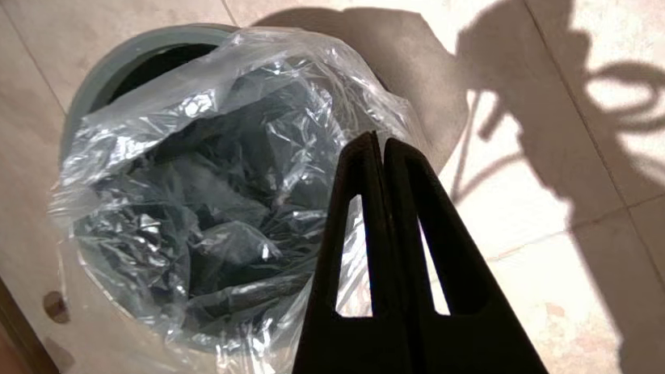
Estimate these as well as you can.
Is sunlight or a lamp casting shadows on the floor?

Yes, there are dark shadows cast across the floor.

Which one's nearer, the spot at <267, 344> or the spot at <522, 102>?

The spot at <267, 344>, I think.

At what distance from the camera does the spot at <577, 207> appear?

About 55.2 cm from the camera.

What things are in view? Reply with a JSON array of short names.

["bin", "clear plastic bag", "black gripper fingers", "tiled floor", "shadows"]

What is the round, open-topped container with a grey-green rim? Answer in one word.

Bin

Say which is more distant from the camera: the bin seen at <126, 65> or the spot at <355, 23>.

The farther one is the spot at <355, 23>.

